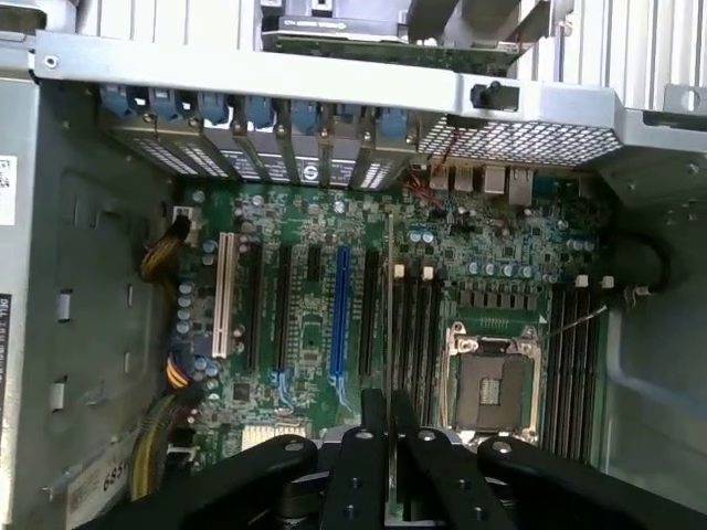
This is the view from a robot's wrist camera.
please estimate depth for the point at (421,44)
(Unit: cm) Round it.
The range from the camera to the point at (421,44) is 26 cm.
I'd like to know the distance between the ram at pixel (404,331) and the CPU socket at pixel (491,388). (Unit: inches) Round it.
The straight-line distance between the ram at pixel (404,331) and the CPU socket at pixel (491,388) is 3 in.
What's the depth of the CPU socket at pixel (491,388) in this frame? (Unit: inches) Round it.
Looking through the camera, the CPU socket at pixel (491,388) is about 13 in away.
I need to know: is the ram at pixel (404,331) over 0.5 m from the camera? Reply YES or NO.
NO.
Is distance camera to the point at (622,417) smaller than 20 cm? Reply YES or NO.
NO.
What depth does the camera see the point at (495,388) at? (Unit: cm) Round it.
Measured from the camera, the point at (495,388) is 32 cm away.
